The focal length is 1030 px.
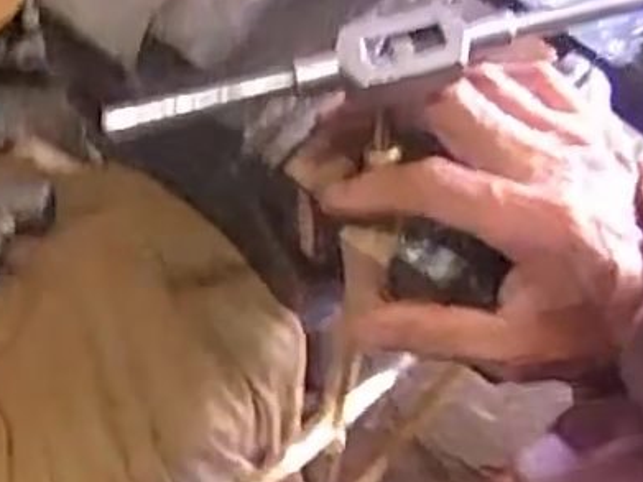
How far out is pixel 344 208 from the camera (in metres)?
0.403

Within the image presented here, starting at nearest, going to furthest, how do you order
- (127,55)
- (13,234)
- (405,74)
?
(405,74), (127,55), (13,234)

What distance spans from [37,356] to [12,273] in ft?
0.195

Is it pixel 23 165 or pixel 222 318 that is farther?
pixel 23 165

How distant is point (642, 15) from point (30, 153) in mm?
886

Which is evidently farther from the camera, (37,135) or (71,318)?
(37,135)

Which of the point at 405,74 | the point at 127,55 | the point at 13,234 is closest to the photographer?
the point at 405,74

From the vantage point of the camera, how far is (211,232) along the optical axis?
588 millimetres

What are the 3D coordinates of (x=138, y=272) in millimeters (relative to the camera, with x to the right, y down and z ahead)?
(-104, 18, 576)

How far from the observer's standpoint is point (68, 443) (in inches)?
22.01

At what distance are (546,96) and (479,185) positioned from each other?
0.064 meters

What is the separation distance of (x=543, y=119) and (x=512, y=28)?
40 millimetres

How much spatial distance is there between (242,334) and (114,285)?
0.078 m

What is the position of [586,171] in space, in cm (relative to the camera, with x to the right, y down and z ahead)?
(9.7, -2.5, 38.8)

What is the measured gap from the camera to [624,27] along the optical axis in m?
1.290

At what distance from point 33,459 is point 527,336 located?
30.3 centimetres

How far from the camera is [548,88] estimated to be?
42.4cm

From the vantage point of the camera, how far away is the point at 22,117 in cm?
67.4

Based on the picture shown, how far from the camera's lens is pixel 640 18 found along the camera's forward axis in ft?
4.232

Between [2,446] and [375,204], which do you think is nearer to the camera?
[375,204]

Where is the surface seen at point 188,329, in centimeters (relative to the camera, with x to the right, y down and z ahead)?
(-7.5, 5.0, 57.2)

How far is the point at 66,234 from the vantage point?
23.68 inches

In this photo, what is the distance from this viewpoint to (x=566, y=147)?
39.1cm
